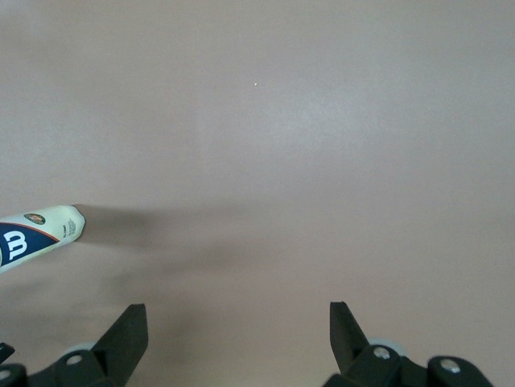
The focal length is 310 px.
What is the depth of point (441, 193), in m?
0.588
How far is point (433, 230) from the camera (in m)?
0.596
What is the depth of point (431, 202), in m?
0.590
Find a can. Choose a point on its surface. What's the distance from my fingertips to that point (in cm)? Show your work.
Where the fingertips would meet: pixel (238, 308), depth ≈ 16.4 cm
Can: pixel (36, 230), depth ≈ 46.2 cm
Ahead = object depth - fingertip depth = 46.2 - 16.4 = 29.8 cm
Right of the fingertips ≈ -32.3 cm
Down from the fingertips ≈ -0.7 cm
Straight-line distance = √(ahead² + right² + down²) = √(29.8² + (-32.3)² + (-0.7)²) = 44.0 cm
